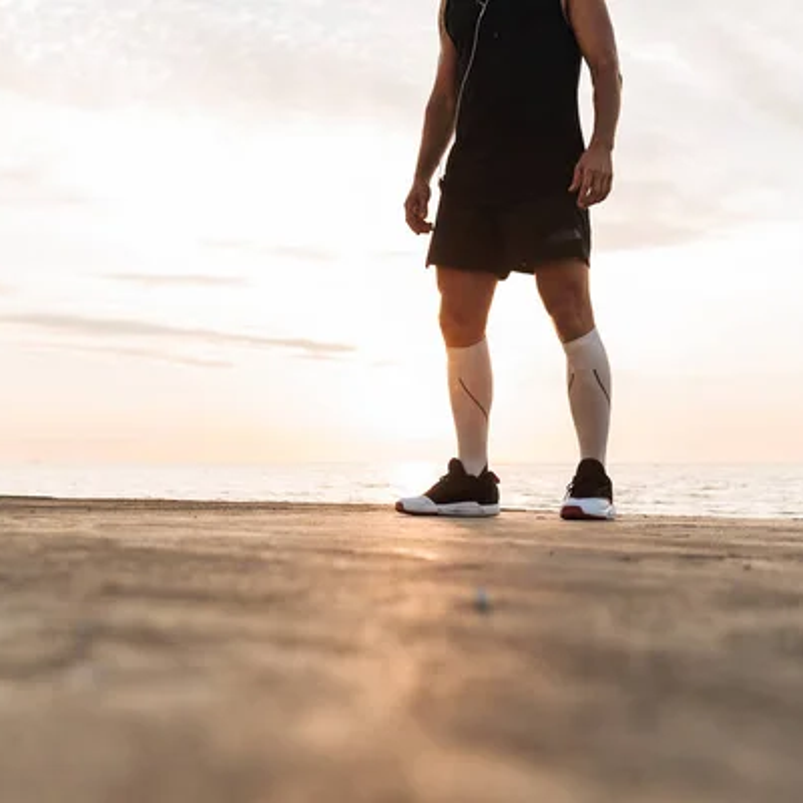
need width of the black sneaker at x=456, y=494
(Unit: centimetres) 12.6
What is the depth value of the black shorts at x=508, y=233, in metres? 3.698
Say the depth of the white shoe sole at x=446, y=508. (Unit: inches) 142.5
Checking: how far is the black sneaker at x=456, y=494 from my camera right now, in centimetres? 368.9
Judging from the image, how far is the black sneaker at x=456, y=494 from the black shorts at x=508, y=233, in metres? 0.608
